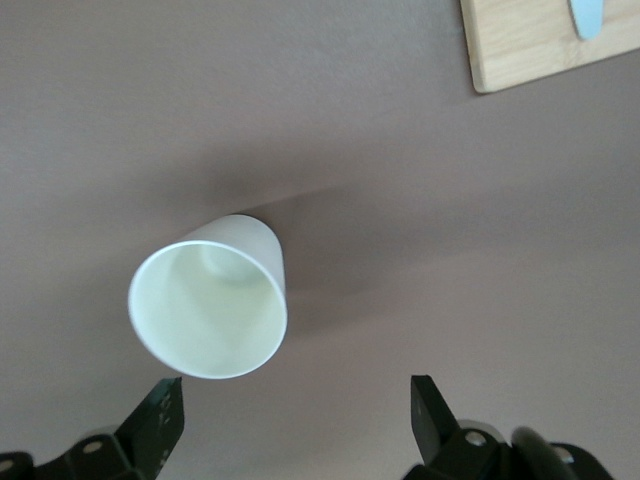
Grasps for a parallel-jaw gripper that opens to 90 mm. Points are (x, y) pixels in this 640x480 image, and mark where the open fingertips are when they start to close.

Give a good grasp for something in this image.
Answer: [[147, 252], [292, 321]]

